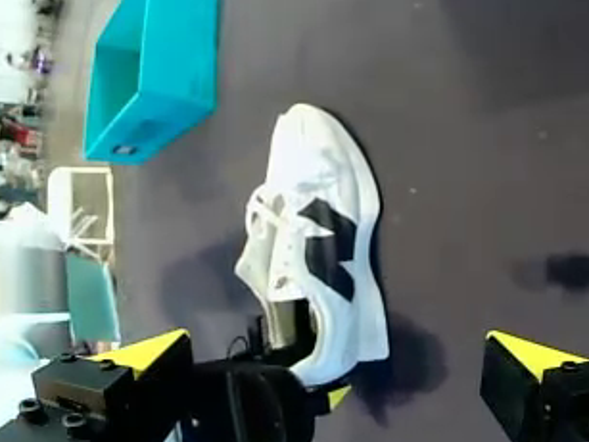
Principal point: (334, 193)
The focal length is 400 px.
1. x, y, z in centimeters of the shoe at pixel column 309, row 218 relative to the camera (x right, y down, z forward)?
-2.7, 2.4, 36.4
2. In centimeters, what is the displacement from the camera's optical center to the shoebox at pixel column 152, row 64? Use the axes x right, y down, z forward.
-28.3, -19.3, 54.5
